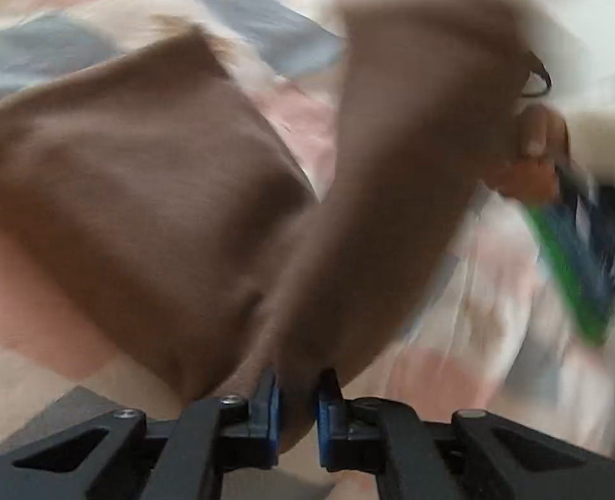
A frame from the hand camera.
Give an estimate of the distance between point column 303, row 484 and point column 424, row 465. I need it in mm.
179 millimeters
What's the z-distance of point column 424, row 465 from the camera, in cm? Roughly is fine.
7 centimeters
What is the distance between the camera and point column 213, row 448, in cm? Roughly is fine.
8 centimeters
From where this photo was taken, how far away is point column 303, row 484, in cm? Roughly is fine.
23 centimeters
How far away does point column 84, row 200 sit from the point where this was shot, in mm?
202 millimeters
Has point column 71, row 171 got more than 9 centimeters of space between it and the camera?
Yes
